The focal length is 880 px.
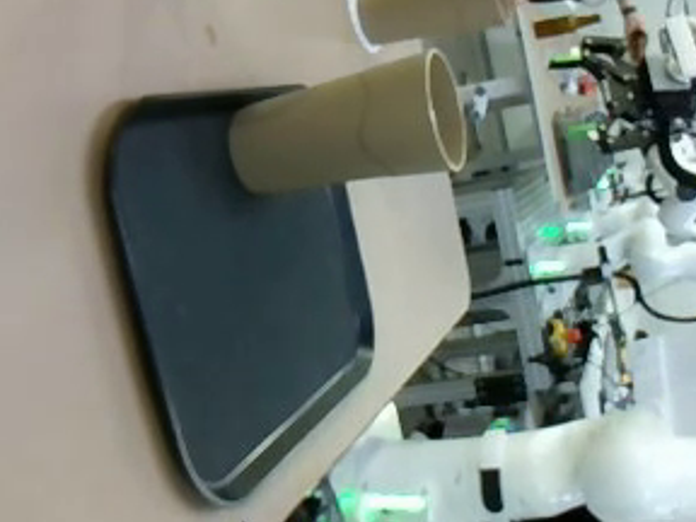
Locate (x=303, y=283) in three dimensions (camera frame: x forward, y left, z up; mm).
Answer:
(723, 37, -19)

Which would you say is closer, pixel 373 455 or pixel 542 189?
pixel 373 455

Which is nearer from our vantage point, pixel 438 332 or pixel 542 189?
pixel 438 332

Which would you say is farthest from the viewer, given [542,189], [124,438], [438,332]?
[542,189]

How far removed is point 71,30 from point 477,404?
7.687 ft

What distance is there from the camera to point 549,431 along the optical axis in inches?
40.95

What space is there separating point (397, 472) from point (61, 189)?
70.7 cm

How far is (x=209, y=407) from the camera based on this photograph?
56.1 centimetres

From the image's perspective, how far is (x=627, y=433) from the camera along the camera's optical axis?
0.964 meters

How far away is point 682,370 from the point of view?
2.473 m

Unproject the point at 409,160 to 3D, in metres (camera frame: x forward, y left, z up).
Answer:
(0.589, -0.041, 0.067)

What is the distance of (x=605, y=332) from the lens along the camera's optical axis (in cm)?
280.4

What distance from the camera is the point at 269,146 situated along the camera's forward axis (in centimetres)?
62.1

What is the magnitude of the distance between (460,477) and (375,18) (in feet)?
1.787

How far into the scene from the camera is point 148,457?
497 millimetres

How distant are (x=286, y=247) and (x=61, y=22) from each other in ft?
0.926

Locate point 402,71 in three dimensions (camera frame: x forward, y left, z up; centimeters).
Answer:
(58.0, -3.5, 12.7)

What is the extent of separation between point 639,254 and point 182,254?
2.002m

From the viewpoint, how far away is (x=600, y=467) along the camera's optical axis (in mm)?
958

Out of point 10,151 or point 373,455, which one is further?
point 373,455

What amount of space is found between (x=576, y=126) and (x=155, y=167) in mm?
2158

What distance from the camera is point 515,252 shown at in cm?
244.4

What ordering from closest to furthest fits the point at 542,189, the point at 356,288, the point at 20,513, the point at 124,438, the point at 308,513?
the point at 20,513
the point at 124,438
the point at 356,288
the point at 308,513
the point at 542,189
